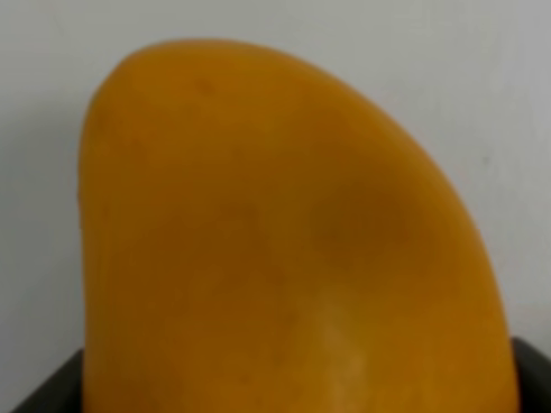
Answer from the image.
Operator: What's the depth to point x=58, y=99?
Robot: About 0.145 m
Operator: Say the depth of point x=369, y=70.
Robot: About 0.145 m
Operator: Roughly how far is point x=73, y=272 from point x=498, y=34 in the actual scene?
Robot: About 0.102 m
Operator: From where this photo was taken, how far away is point x=73, y=272?
Robot: About 0.144 m
Operator: Checking: how far is point x=498, y=34 from my camera right now?
Robot: About 0.144 m
Operator: Need depth of point x=60, y=296 from the camera.
Robot: About 0.143 m
Operator: Work out how far point x=423, y=16 is from the camera's viewpoint.
Robot: About 0.145 m
